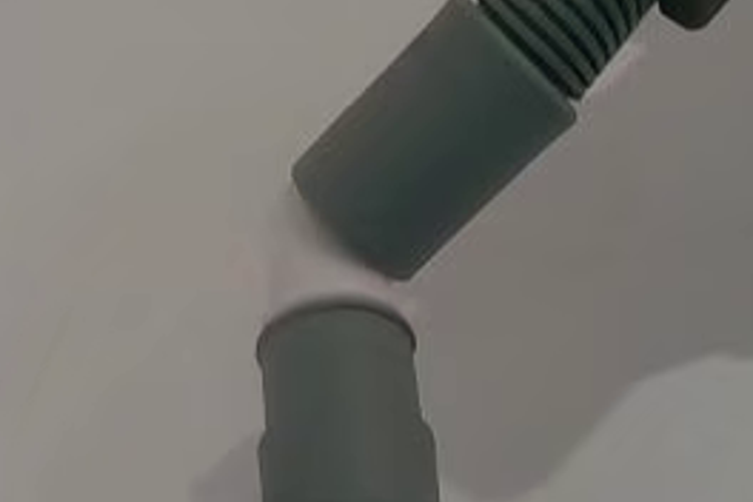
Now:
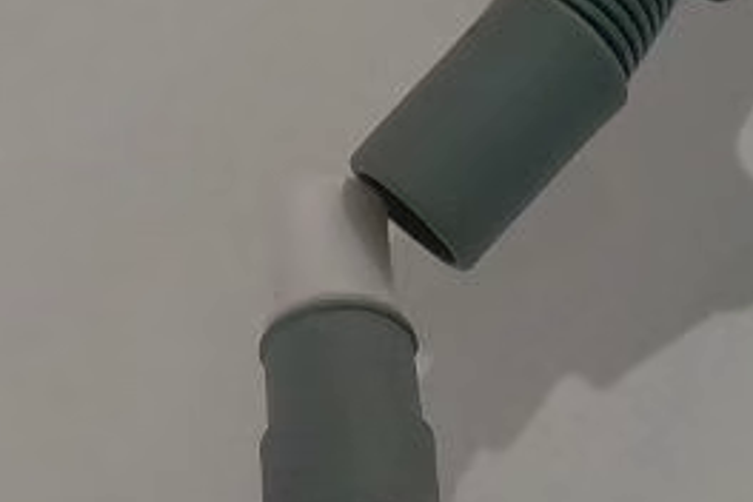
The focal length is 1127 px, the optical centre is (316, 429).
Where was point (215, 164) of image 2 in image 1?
[294, 139]
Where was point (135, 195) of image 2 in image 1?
[204, 170]
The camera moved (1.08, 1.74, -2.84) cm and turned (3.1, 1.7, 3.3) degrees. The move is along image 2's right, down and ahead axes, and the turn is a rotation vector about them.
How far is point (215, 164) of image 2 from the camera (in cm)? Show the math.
In image 1: (294, 139)
Lens distortion: small
Without the rotation = (294, 139) rotated by (-3.1, -1.7, -3.3) degrees = (246, 206)
Disparity in y = 206 - 164 = 42 px
Pixels from centre = 206 - 429 = -223 px
Depth = (focal length * move down - pixels from centre * move ahead) / disparity = (1127 * 1.74 - (-223) * (-2.84)) / 42 = (1960.98 - 633.32) / 42 = 1327.66 / 42 = 31.6 cm
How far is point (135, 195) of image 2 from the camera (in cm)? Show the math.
In image 1: (204, 170)
Lens distortion: small
Without the rotation = (204, 170) rotated by (-3.1, -1.7, -3.3) degrees = (159, 240)
Disparity in y = 240 - 195 = 45 px
Pixels from centre = 240 - 429 = -189 px
Depth = (focal length * move down - pixels from centre * move ahead) / disparity = (1127 * 1.74 - (-189) * (-2.84)) / 45 = (1960.98 - 536.76) / 45 = 1424.22 / 45 = 31.6 cm
